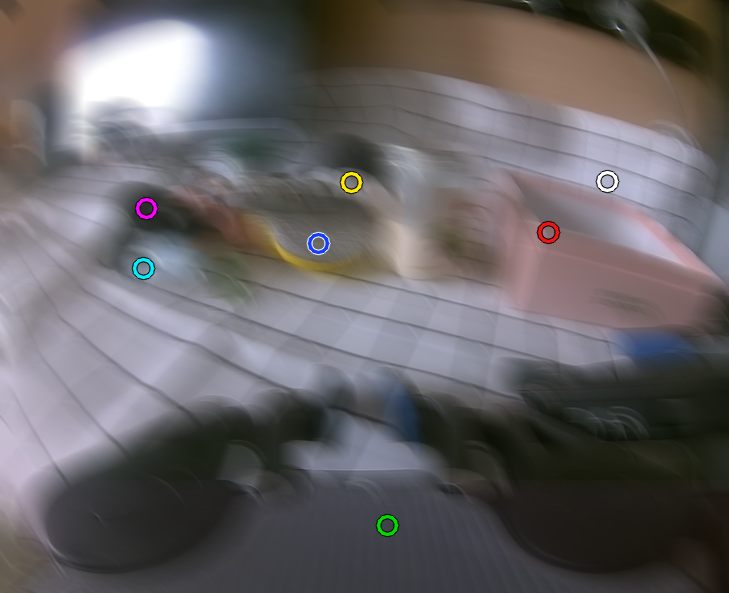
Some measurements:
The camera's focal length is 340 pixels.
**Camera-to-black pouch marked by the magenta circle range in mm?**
Roughly 259 mm.

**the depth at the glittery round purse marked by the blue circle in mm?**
Roughly 265 mm.

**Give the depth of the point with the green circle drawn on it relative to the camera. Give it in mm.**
Roughly 50 mm.

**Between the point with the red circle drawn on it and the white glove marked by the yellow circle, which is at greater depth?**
The white glove marked by the yellow circle.

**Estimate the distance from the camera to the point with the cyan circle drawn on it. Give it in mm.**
Roughly 270 mm.

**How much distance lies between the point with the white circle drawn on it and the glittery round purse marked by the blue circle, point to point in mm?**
Roughly 392 mm.

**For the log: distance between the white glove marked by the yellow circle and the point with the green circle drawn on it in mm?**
Roughly 330 mm.

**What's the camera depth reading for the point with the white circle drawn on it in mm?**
Roughly 356 mm.

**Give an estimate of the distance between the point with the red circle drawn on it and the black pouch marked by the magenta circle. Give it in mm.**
Roughly 331 mm.

